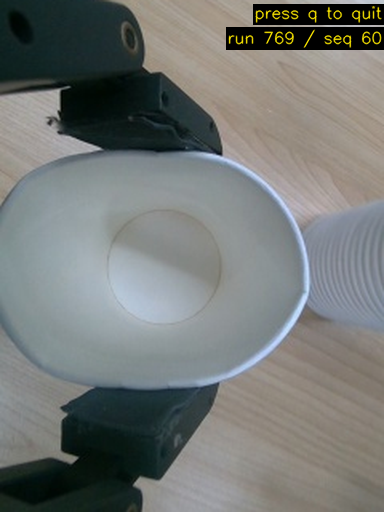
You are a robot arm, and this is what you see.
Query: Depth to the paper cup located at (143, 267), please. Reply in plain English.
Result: From the viewpoint of this photo, the paper cup located at (143, 267) is 12.2 cm away.
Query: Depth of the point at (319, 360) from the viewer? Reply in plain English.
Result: Along the camera's viewing axis, the point at (319, 360) is 23.2 cm out.
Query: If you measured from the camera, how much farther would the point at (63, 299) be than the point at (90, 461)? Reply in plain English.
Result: The additional distance from the camera to the point at (63, 299), beyond the point at (90, 461), is 2.8 cm.
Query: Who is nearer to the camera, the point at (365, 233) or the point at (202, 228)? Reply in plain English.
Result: Looking at the point at (365, 233) and the point at (202, 228), what sits nearer the lens is the point at (202, 228).
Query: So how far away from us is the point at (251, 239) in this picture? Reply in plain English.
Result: Seen from the camera, the point at (251, 239) lies at a depth of 10.5 cm.
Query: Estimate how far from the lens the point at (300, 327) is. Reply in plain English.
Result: The estimated depth of the point at (300, 327) from the camera is 23.0 cm.
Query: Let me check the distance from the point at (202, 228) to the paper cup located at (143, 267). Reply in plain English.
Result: Measured in 3D, the distance from the point at (202, 228) to the paper cup located at (143, 267) is 2.5 cm.
